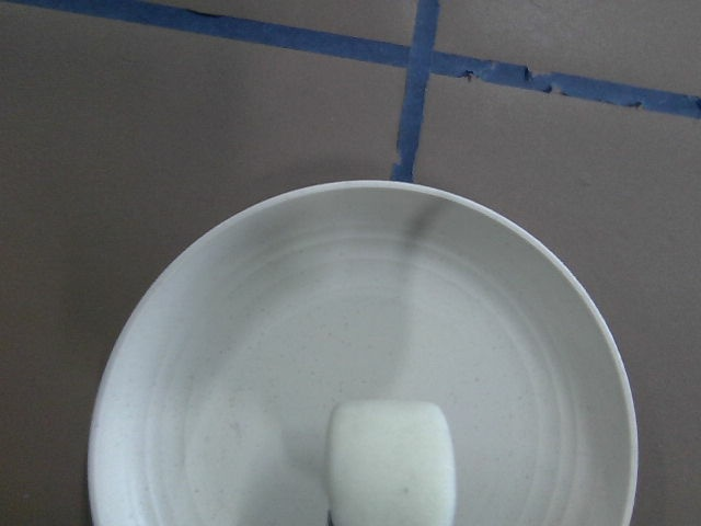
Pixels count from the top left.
Operator: Which one is farther, camera-wise: the point at (346, 301) or the point at (364, 447)?
[A] the point at (346, 301) [B] the point at (364, 447)
Robot: [A]
Operator: Compute the depth of the point at (657, 503) in camera coordinates.
[A] 433 mm [B] 217 mm
Robot: [B]
Operator: the depth at the point at (218, 293)?
[A] 129 mm [B] 201 mm
Robot: [B]
